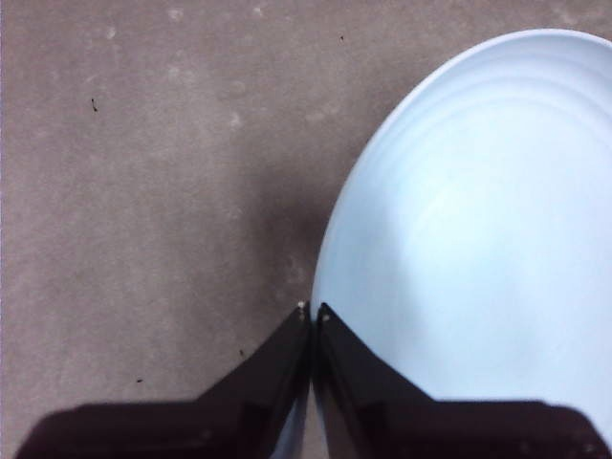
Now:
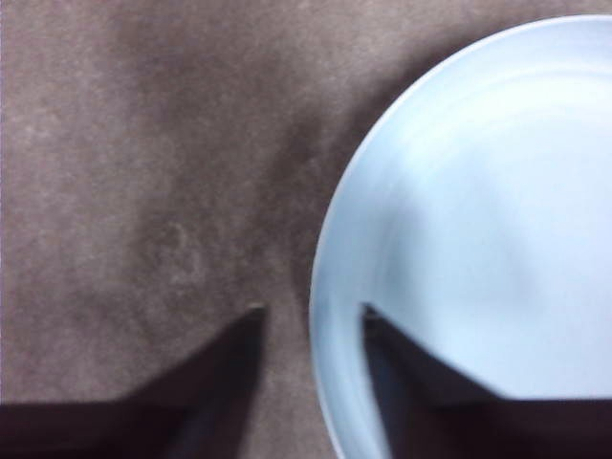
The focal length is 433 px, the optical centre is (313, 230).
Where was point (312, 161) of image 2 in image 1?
hidden
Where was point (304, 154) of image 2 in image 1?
hidden
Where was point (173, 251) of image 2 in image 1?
[288, 271]
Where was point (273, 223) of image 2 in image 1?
hidden
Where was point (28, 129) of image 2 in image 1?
[224, 214]
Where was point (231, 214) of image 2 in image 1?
[316, 254]
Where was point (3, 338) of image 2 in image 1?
[206, 308]
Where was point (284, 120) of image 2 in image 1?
hidden
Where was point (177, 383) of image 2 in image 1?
on the gripper
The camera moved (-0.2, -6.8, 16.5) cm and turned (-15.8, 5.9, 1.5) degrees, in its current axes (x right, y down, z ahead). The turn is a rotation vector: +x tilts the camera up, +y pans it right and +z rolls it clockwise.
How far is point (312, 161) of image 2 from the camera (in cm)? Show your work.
Match in image 1: hidden, so can't triangulate
Depth ≈ 17.0 cm
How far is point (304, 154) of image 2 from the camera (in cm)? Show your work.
Match in image 1: hidden, so can't triangulate
Depth ≈ 17.0 cm
